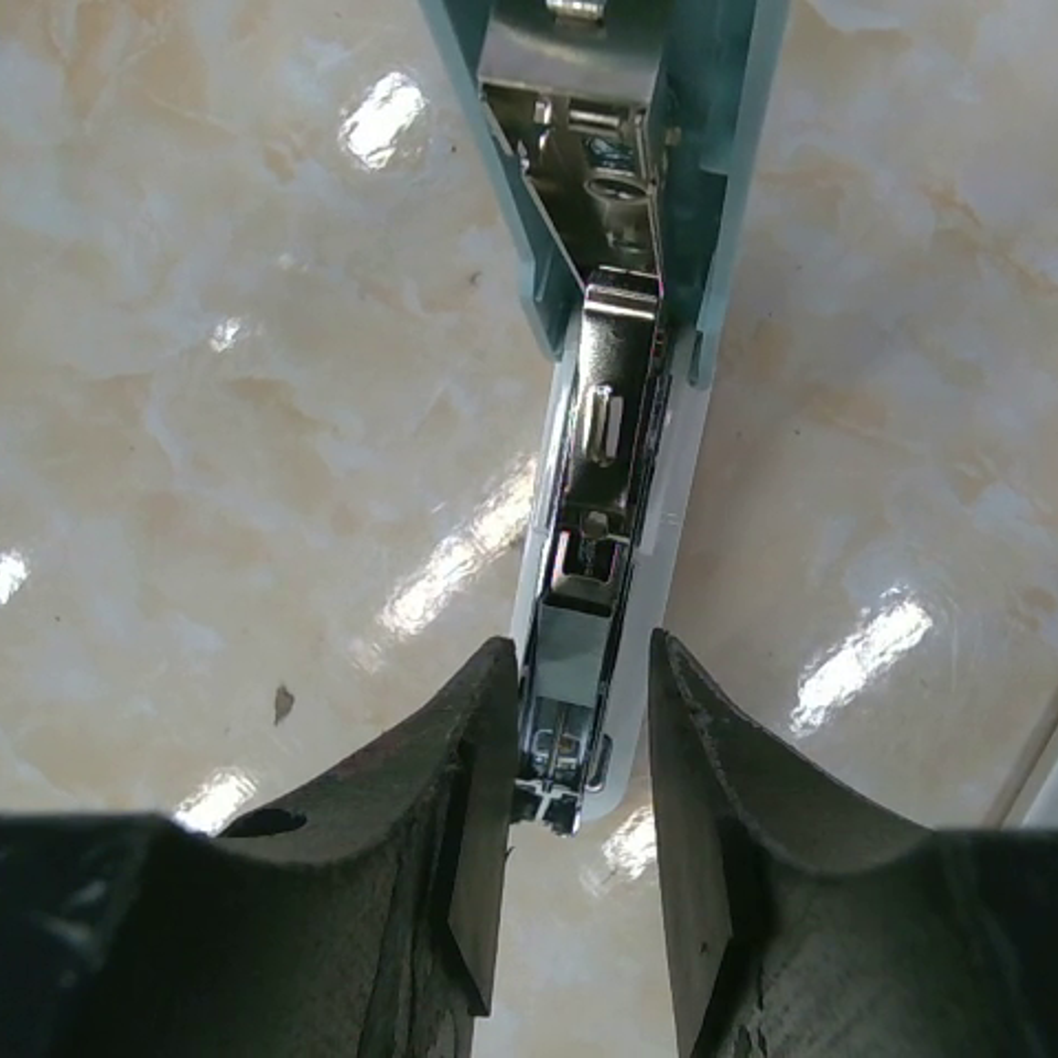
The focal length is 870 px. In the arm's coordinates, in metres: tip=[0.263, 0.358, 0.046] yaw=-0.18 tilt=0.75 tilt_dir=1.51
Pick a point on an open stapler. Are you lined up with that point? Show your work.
Open stapler: pixel (607, 329)
Spot straight below the gripper: (585, 650)
Error right in the picture ≈ 0.006 m
Error up in the picture ≈ 0.053 m
Picture right, in the arm's axes = (cos(yaw), sin(yaw)) = (cos(-0.18), sin(-0.18)) = (0.984, -0.179)
Picture up, in the arm's axes = (-sin(yaw), cos(yaw)) = (0.179, 0.984)
Move = error right × picture right + error up × picture up = 0.006 × (0.984, -0.179) + 0.053 × (0.179, 0.984) = (0.015, 0.051) m
New position = tip + move = (0.263, 0.358) + (0.015, 0.051) = (0.278, 0.409) m
Distance to move = √(0.015² + 0.051²) = 0.053 m
Lined up (within 0.02 m)? 0.053 ≥ 0.02, so no
